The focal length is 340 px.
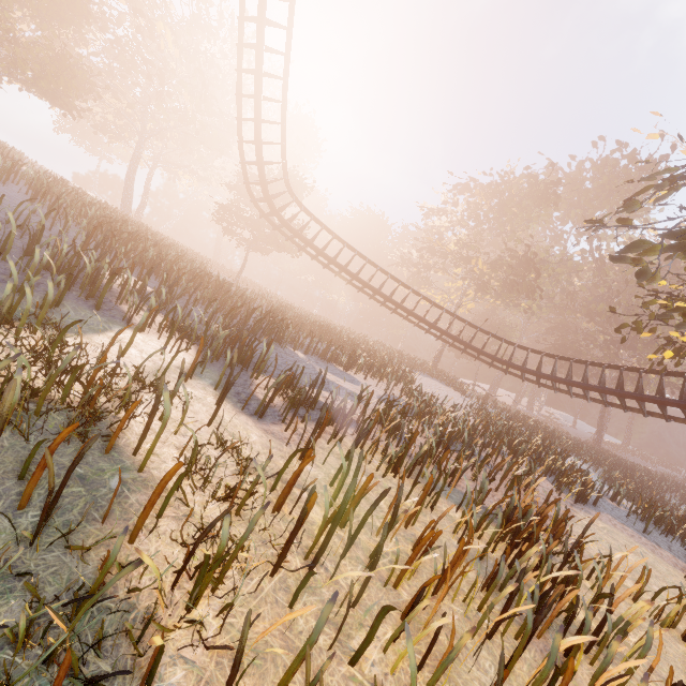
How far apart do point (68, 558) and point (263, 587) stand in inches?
69.9

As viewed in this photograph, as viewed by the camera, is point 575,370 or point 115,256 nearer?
point 115,256

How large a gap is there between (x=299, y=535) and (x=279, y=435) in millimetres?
2489

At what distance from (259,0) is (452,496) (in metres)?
19.3

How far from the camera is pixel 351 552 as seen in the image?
4.68 m

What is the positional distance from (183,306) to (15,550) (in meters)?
10.3

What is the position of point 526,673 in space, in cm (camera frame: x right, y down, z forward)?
(223, 402, 417)

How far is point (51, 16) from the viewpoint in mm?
21141

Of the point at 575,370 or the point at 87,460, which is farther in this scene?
the point at 575,370

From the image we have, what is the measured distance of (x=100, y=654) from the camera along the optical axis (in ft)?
7.50

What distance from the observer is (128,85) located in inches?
1296

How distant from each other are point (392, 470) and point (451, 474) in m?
2.51

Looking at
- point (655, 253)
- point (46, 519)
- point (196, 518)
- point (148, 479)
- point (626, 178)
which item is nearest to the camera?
point (46, 519)

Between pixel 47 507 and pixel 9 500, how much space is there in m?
0.68

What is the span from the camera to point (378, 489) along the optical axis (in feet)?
22.3

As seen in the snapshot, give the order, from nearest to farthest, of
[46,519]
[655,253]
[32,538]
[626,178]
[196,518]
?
[32,538], [46,519], [196,518], [655,253], [626,178]

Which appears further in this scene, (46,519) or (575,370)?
(575,370)

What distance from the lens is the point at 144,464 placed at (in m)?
4.13

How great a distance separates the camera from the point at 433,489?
7.54 m

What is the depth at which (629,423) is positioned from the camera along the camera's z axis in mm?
71125

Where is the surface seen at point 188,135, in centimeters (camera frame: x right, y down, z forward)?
(-1528, -2046, 3384)

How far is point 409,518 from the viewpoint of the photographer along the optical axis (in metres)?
5.87

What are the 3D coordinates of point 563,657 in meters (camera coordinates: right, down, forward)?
(3.05, 4.35, 4.75)
